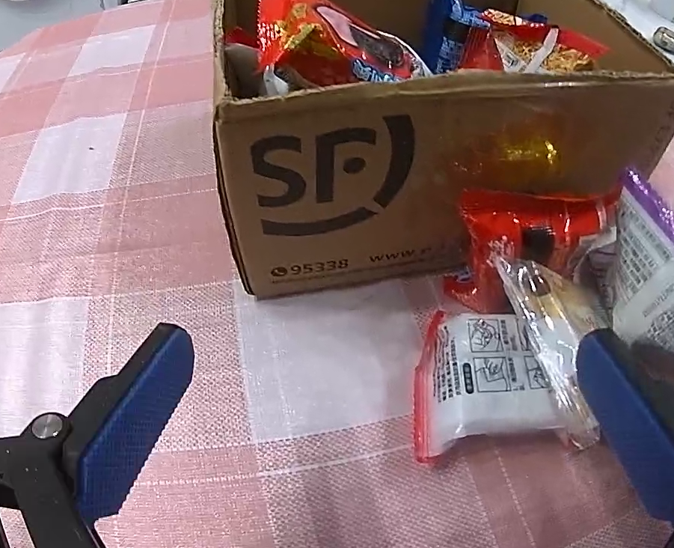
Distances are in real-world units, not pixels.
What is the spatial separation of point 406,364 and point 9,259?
0.859 feet

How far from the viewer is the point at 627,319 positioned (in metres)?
0.192

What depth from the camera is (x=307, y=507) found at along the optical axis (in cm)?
18.7

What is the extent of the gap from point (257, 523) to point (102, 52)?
46.4cm

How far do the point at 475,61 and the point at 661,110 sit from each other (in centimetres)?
10.8

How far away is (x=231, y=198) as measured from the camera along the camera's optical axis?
176 millimetres

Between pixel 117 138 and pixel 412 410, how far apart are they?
0.290 meters

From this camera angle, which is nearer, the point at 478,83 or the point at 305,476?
the point at 478,83

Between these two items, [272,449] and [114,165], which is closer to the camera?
[272,449]

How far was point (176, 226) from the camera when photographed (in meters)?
0.277

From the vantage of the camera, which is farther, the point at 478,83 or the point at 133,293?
the point at 133,293

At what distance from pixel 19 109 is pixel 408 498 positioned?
17.81 inches

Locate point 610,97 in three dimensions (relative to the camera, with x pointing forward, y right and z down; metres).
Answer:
(0.169, 0.122, -0.076)

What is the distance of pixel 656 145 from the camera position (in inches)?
8.03

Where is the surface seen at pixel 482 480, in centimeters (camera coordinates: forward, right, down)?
(19.2, 6.4, 9.8)

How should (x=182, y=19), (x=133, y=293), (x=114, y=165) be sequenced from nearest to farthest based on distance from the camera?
(x=133, y=293), (x=114, y=165), (x=182, y=19)

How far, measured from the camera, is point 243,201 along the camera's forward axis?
179mm

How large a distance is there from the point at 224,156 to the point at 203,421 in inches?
4.97

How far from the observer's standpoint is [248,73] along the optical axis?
8.82 inches

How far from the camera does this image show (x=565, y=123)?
17.6 cm

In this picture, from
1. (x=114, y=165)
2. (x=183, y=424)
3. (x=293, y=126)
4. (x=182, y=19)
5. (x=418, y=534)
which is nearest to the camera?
(x=293, y=126)

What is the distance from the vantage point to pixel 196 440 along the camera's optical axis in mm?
203

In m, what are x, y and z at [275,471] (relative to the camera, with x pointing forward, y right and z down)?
(0.196, -0.029, 0.090)
